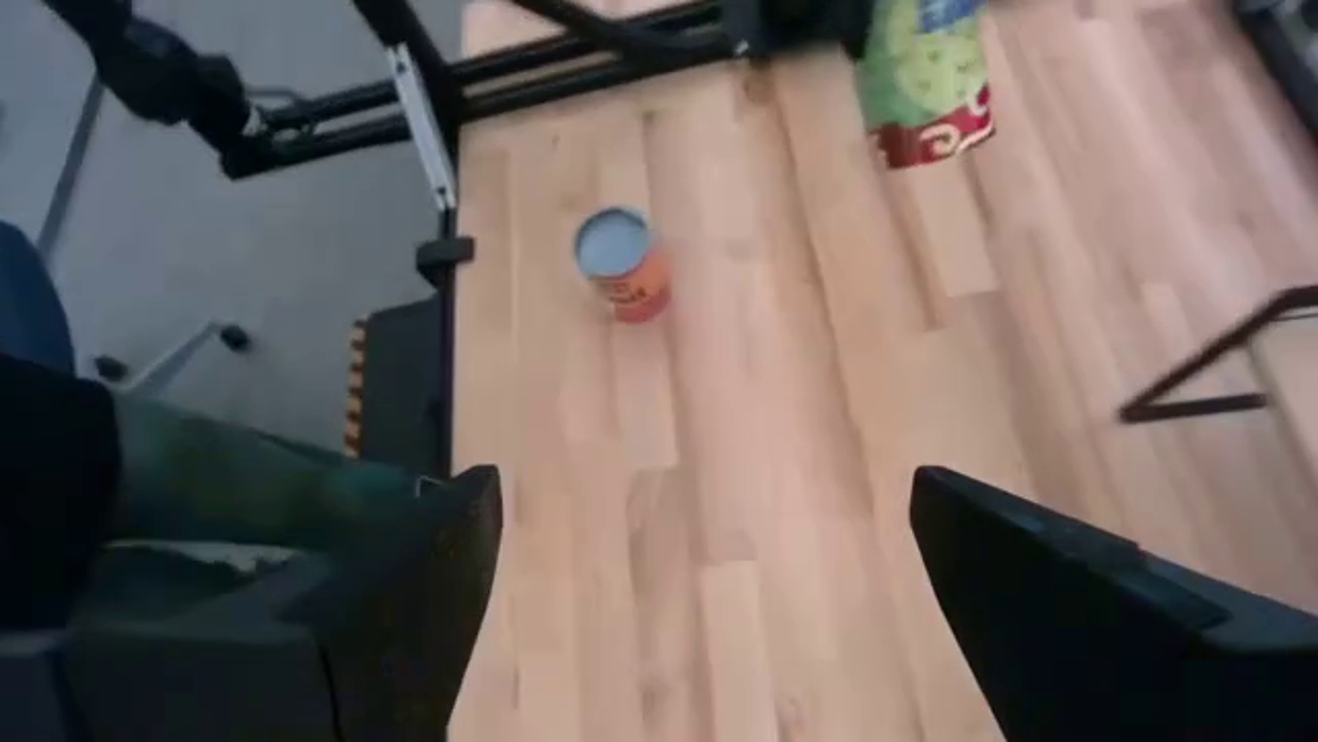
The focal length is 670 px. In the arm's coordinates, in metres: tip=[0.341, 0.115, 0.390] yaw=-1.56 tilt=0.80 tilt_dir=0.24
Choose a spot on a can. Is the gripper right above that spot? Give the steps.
Can: at (620, 256)
Spot straight below the gripper: (801, 626)
Gap right in the picture ≈ -0.113 m
Gap up in the picture ≈ 0.265 m
Picture right, in the arm's axes = (cos(yaw), sin(yaw)) = (cos(-1.56), sin(-1.56)) = (0.011, -1.000)
Picture up, in the arm's axes = (-sin(yaw), cos(yaw)) = (1.000, 0.011)
Move = gap right · picture right + gap up · picture up = -0.113 · (0.011, -1.000) + 0.265 · (1.000, 0.011) = (0.264, 0.116) m
Goal = tip + move = (0.341, 0.115) + (0.264, 0.116) = (0.605, 0.231) m
Distance to move = √(0.264² + 0.116²) = 0.288 m
Lined up (within 0.02 m)? 0.288 ≥ 0.02, so no
